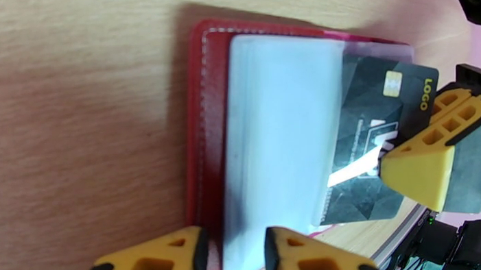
L/R of the dark grey credit card near (x=379, y=121) w.r.t. gripper: Right.
sideways move to the card holder near (x=204, y=121): 0.010 m to the left.
the dark grey credit card near (x=379, y=121) forward distance from tips along the gripper's axis: 0.042 m.
